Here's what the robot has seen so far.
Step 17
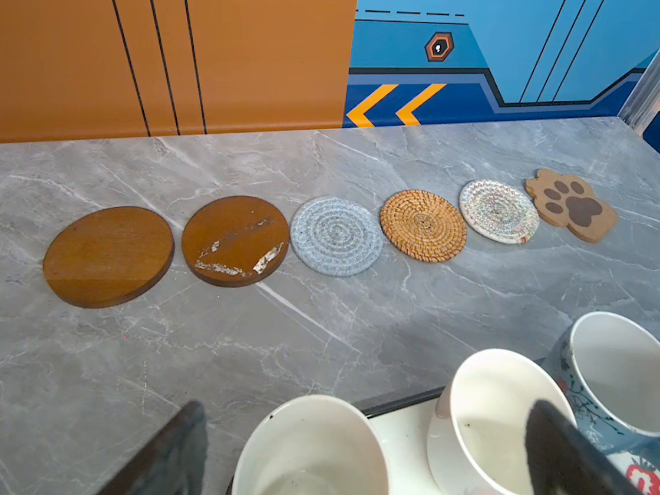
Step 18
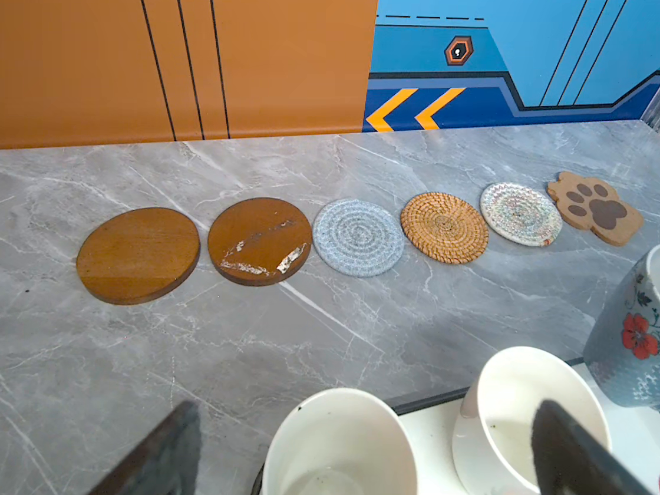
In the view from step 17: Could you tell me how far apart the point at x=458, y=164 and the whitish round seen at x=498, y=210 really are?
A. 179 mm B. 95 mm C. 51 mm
B
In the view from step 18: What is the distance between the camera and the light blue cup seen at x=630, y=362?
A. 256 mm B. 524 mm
A
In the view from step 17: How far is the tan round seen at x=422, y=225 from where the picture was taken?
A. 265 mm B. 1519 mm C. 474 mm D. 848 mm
C
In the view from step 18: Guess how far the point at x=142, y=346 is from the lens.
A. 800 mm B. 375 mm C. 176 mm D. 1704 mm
B
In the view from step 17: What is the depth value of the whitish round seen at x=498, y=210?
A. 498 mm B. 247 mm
A
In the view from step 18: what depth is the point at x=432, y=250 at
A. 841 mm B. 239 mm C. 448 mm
C
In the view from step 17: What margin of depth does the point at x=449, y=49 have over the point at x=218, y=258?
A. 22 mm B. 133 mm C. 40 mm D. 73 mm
B
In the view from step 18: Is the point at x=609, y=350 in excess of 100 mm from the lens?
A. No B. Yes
B
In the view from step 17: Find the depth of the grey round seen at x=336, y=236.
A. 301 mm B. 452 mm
B
